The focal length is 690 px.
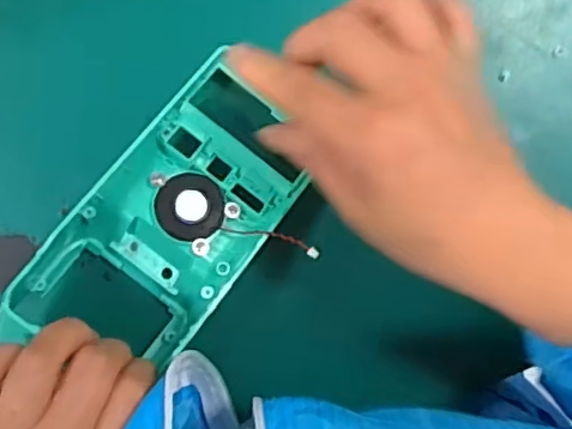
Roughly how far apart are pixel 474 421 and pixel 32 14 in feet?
0.971

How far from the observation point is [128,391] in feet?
0.979

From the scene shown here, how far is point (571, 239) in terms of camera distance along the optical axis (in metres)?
0.275

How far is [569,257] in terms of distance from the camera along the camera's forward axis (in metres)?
0.277

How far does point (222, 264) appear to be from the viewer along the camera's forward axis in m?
0.341

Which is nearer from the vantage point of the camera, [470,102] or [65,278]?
[470,102]

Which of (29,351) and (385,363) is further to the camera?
(385,363)

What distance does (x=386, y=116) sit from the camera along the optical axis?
266mm

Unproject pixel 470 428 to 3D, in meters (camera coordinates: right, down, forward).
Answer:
(0.073, 0.085, 0.271)

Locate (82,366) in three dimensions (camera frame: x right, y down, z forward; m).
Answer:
(-0.088, 0.066, 0.301)

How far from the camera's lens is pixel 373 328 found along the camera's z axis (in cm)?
36.1

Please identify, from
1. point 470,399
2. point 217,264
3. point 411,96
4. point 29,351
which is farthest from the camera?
point 470,399

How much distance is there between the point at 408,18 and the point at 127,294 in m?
0.203

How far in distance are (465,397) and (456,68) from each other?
0.633 feet

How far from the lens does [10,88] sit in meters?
0.367

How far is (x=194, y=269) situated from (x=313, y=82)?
0.118 metres

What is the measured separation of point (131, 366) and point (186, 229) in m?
0.071

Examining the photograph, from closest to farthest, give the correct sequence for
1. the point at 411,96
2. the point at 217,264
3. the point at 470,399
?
1. the point at 411,96
2. the point at 217,264
3. the point at 470,399

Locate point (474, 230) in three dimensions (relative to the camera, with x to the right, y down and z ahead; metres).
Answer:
(0.075, 0.006, 0.275)

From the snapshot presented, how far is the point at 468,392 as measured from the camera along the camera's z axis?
382 millimetres

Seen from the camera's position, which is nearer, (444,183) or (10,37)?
(444,183)

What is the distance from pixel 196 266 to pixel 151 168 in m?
0.055

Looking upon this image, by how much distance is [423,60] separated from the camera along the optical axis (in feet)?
0.902
